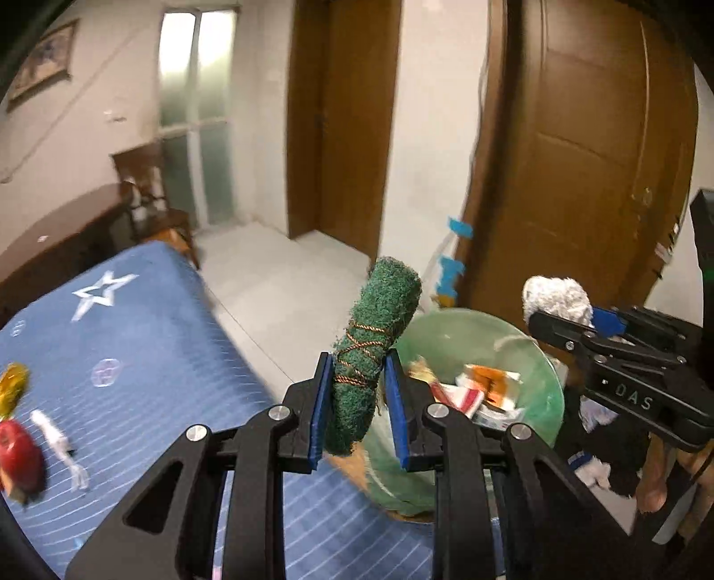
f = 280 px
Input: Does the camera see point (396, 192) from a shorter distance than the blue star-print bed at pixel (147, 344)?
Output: no
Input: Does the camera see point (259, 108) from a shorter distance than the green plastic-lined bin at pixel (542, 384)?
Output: no
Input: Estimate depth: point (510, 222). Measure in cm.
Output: 111.9 centimetres
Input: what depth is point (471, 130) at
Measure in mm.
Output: 892 millimetres
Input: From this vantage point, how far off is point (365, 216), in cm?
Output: 179.5 centimetres
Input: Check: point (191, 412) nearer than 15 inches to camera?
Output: yes
